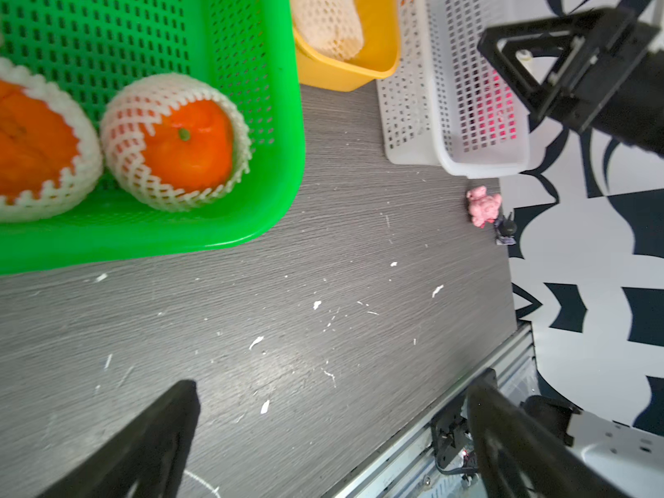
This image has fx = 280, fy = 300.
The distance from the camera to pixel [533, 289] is 67.2 centimetres.
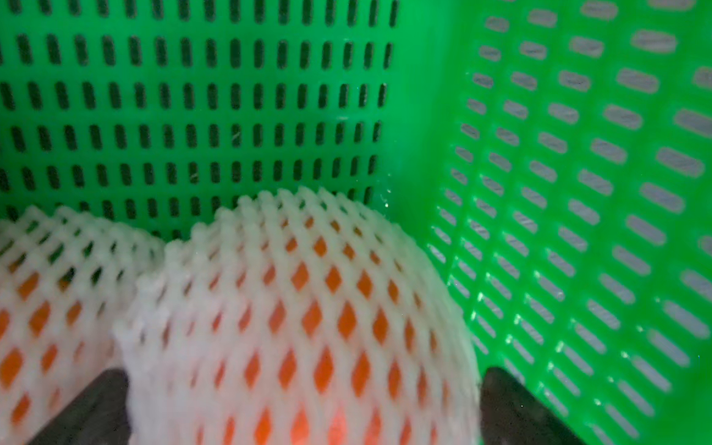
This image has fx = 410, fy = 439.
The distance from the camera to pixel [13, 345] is 8.2 centimetres.
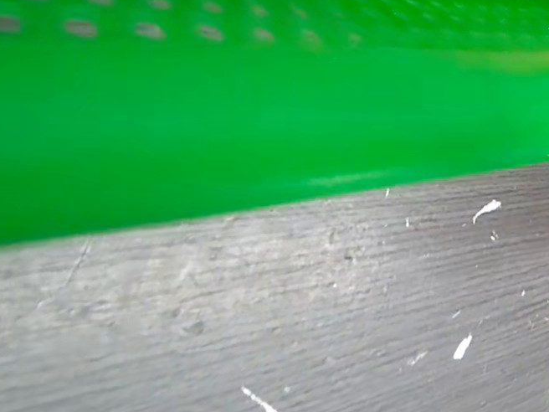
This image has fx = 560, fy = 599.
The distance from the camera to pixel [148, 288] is 17.8 centimetres.
